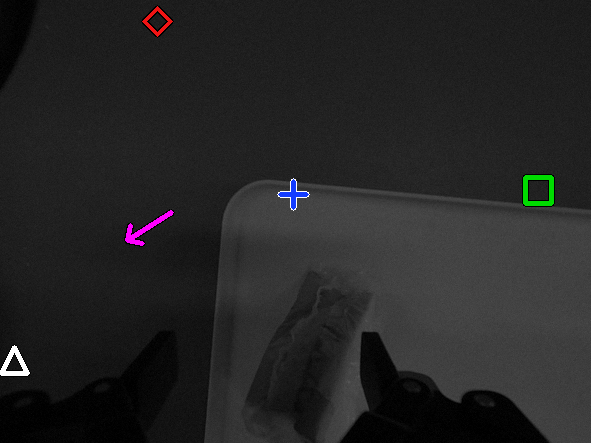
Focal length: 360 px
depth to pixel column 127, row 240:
29.0 centimetres.
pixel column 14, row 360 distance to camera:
31.0 centimetres.
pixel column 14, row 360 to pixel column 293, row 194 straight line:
28.4 centimetres.
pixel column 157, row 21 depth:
27.9 centimetres.
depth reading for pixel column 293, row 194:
26.7 centimetres.
